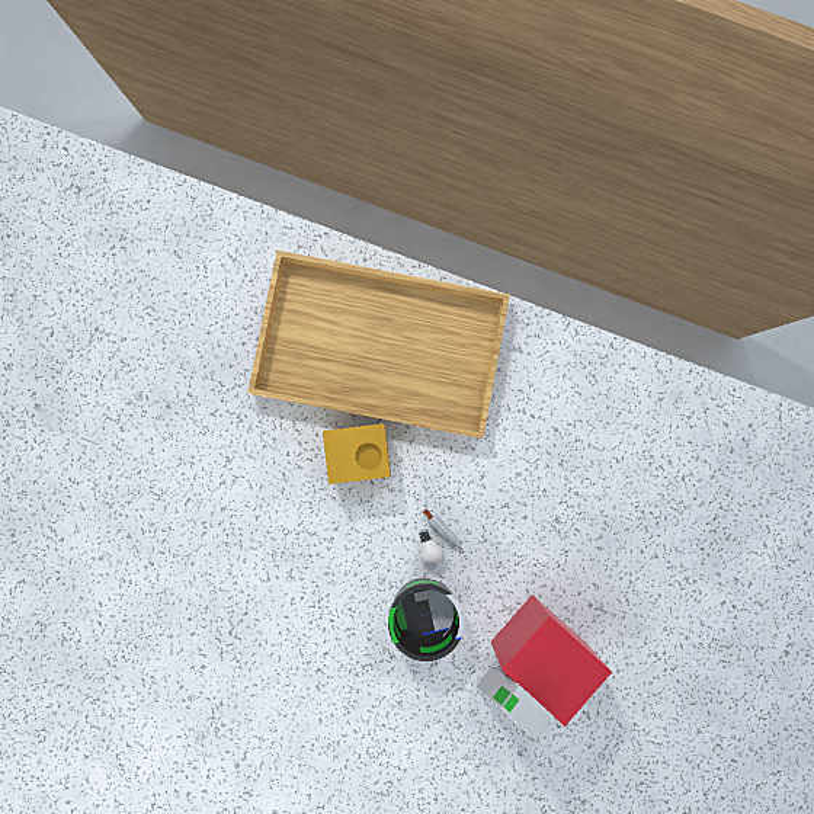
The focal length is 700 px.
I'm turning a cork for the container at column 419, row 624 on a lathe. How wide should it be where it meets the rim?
Approx. 6.6 cm.
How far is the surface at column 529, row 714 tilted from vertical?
Approx. 79°.
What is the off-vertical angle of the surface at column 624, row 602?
Approx. 90°.
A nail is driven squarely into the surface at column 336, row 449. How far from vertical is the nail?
Approx. 0°.
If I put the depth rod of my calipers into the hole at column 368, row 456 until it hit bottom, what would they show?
Approx. 0.8 cm.
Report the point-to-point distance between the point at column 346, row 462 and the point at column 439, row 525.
Approx. 12.2 cm.
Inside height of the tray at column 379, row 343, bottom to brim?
Approx. 2.3 cm.
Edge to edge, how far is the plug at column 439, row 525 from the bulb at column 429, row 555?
Approx. 0.5 cm.
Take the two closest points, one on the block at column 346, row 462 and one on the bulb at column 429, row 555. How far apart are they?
Approx. 6.6 cm.
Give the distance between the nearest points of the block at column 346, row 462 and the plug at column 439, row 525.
Approx. 5.1 cm.
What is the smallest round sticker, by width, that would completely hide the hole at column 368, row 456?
Approx. 2.7 cm.
